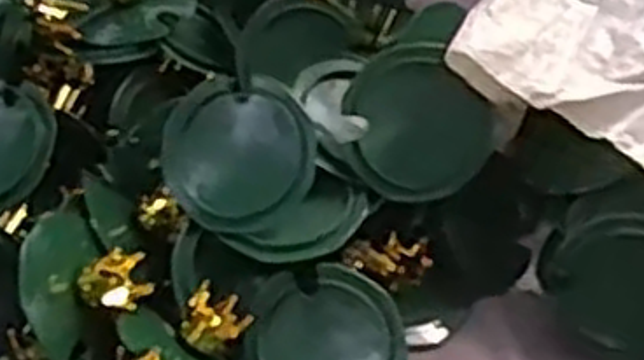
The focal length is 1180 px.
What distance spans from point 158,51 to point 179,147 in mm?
105

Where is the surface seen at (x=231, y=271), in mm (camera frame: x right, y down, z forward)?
(-47, 48, 613)

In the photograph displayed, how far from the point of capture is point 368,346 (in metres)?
0.561

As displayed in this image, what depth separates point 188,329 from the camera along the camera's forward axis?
550 millimetres

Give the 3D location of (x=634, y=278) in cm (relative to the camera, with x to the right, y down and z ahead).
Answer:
(15.7, 5.0, 60.7)

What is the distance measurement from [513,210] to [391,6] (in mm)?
163

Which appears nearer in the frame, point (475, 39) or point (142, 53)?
point (475, 39)

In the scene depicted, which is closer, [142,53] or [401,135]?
[401,135]

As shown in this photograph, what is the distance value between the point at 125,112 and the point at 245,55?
7.7cm

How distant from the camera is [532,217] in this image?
67.2 centimetres

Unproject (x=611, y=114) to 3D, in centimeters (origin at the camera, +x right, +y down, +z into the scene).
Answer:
(13.9, -3.2, 57.9)

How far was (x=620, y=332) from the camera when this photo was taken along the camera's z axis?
60.3cm

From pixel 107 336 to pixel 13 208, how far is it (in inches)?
3.32

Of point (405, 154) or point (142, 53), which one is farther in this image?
point (142, 53)

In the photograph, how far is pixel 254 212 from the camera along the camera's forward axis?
22.05 inches

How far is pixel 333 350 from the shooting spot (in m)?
0.557

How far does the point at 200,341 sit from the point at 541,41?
21.5cm

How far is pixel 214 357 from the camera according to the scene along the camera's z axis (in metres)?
0.556

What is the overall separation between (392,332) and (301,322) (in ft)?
0.143

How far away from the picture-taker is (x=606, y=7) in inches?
23.67

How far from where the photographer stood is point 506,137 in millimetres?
671
